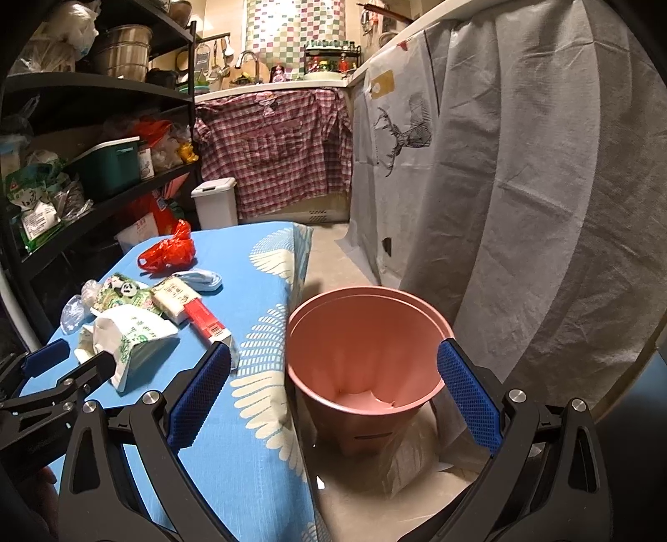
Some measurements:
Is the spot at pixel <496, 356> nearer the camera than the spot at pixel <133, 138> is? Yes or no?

Yes

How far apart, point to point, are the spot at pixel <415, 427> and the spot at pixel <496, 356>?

0.308 meters

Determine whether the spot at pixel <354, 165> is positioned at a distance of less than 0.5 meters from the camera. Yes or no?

No

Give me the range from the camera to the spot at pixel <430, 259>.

0.428 meters

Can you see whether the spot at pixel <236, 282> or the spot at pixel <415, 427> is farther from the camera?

The spot at pixel <415, 427>

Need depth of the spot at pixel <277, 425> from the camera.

0.200 meters

